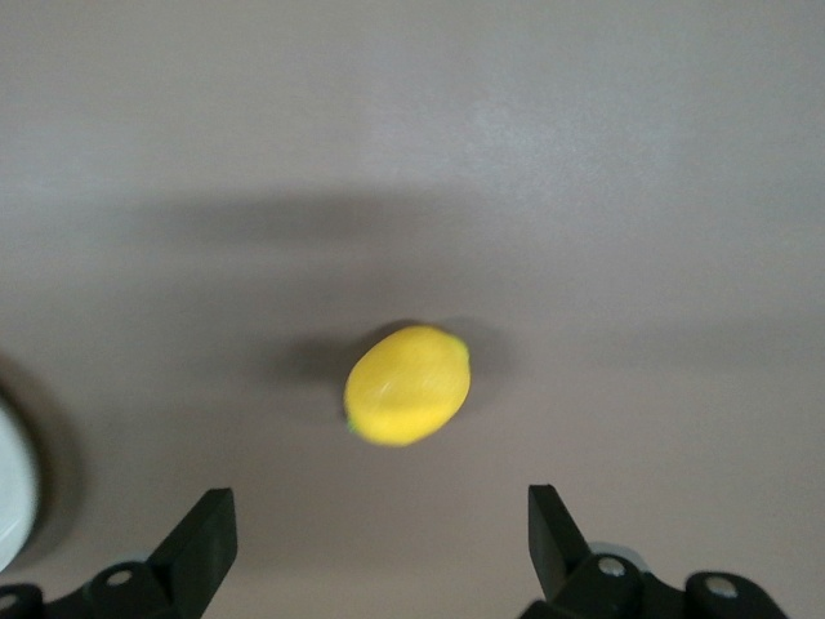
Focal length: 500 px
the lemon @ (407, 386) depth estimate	28.8cm
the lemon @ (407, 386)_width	8.3cm
